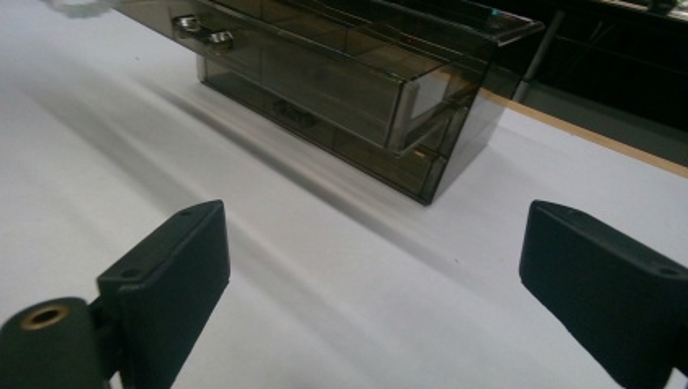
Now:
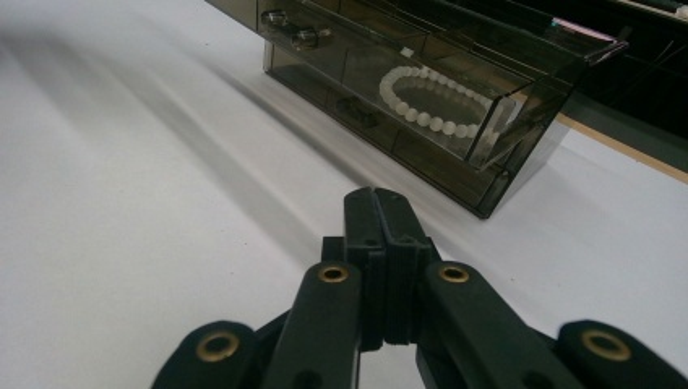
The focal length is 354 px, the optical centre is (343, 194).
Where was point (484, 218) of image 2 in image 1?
[427, 204]
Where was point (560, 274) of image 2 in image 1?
[503, 250]
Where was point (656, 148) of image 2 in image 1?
[600, 122]
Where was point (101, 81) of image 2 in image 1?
[14, 105]
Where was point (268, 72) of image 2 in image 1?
[204, 81]
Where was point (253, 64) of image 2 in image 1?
[188, 74]
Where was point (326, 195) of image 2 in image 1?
[266, 198]
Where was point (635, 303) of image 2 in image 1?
hidden
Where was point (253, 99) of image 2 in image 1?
[188, 110]
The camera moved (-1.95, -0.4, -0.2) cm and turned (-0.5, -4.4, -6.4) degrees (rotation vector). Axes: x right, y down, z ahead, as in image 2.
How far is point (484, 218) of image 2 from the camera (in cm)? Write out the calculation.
Match in image 1: (427, 204)
Lens distortion: small
Corrected for the turn = (427, 204) rotated by (0.5, 4.4, 6.4) degrees = (455, 212)
Disparity in x = 455 − 484 = -29 px
Pixels from centre = 455 − 343 = 112 px
Depth = (focal length × move right − pixels from centre × move ahead) ÷ disparity = (354 × (-1.95) − 112 × (-0.2)) ÷ (-29) = (-690.3 − (-22.4)) ÷ (-29) = -667.9 ÷ (-29) = 23.0 cm
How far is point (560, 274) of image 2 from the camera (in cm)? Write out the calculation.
Match in image 1: (503, 250)
Lens distortion: small
Corrected for the turn = (503, 250) rotated by (0.5, 4.4, 6.4) degrees = (529, 269)
Disparity in x = 529 − 560 = -31 px
Pixels from centre = 529 − 343 = 186 px
Depth = (focal length × move right − pixels from centre × move ahead) ÷ disparity = (354 × (-1.95) − 186 × (-0.2)) ÷ (-31) = (-690.3 − (-37.2)) ÷ (-31) = -653.1 ÷ (-31) = 21.1 cm
